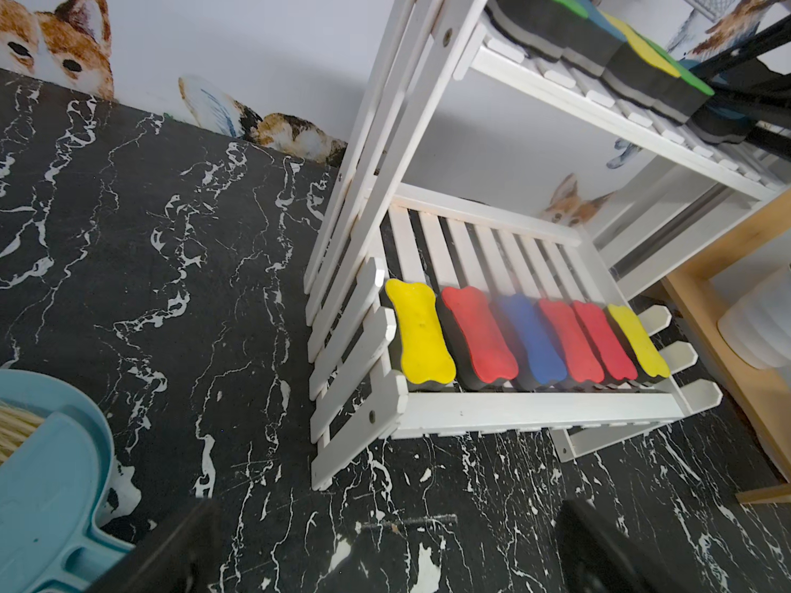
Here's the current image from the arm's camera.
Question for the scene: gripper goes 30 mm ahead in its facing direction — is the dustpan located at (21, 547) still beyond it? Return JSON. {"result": true}
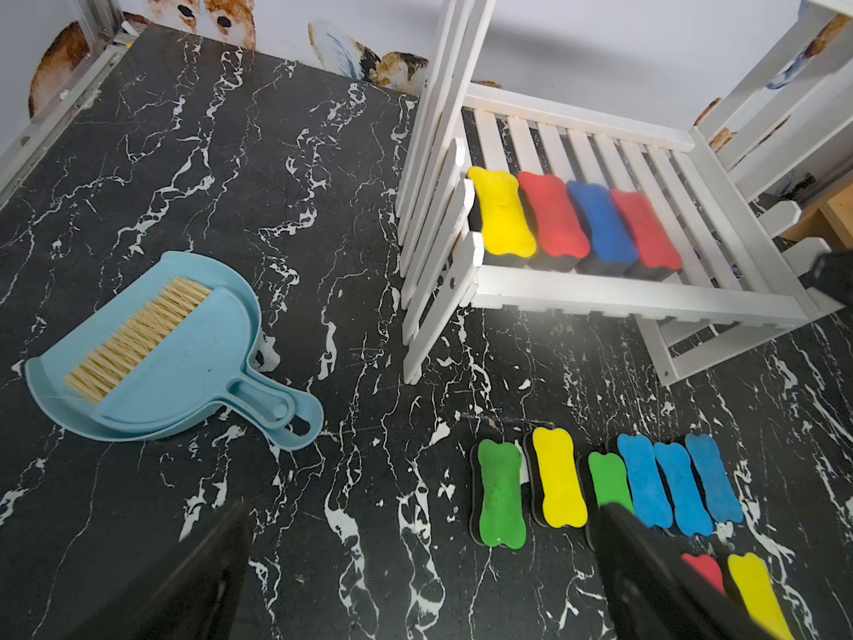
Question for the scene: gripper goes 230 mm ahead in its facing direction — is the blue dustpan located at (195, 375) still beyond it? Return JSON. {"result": false}
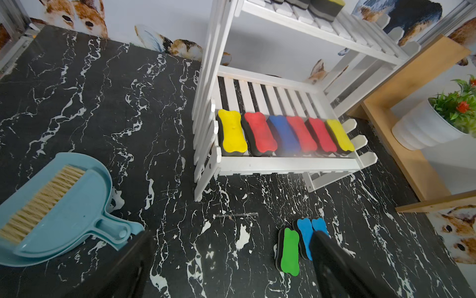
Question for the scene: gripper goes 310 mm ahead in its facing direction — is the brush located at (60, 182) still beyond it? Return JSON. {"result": false}
